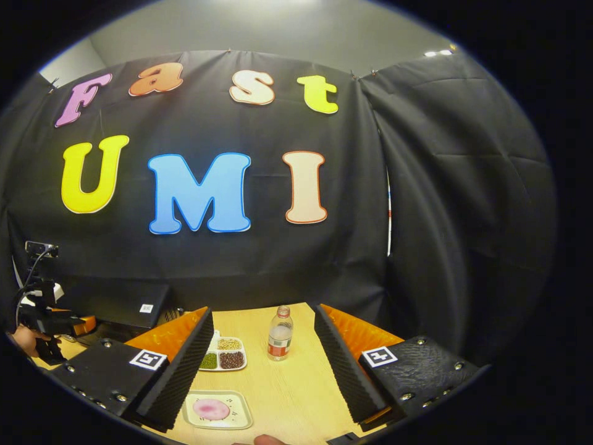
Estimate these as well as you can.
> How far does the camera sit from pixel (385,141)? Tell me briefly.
It's 78.6 cm away.
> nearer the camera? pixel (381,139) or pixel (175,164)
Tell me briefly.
Pixel (175,164).
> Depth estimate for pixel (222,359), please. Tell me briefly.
About 38.1 cm from the camera.
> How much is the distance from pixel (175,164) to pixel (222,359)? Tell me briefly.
Roughly 68.7 cm.
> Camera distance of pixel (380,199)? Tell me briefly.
Roughly 81.5 cm.
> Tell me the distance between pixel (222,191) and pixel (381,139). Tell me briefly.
That's roughly 75.5 cm.
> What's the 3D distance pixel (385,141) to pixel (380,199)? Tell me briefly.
About 31.2 cm.
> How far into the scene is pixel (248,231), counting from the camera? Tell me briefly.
I'd estimate 66.2 cm.
